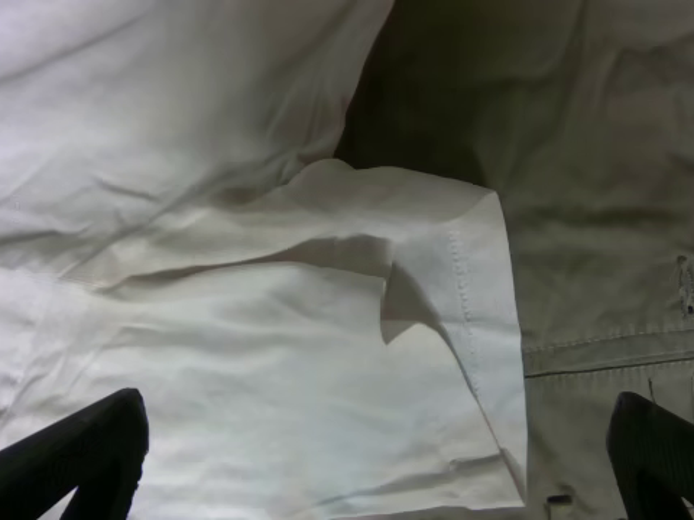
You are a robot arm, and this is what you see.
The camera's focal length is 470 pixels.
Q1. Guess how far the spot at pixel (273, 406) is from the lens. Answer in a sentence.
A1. In camera coordinates, the spot at pixel (273, 406) has a depth of 7.7 inches.

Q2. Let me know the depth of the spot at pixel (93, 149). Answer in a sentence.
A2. From the lens, the spot at pixel (93, 149) is about 7.0 inches away.

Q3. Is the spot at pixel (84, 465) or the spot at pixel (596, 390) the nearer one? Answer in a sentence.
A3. Between the spot at pixel (84, 465) and the spot at pixel (596, 390), the lens is nearest to the spot at pixel (84, 465).

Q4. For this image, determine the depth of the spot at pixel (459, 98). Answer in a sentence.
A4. The distance from the camera to the spot at pixel (459, 98) is 7.1 inches.

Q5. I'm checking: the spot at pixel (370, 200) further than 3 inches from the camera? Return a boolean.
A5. true

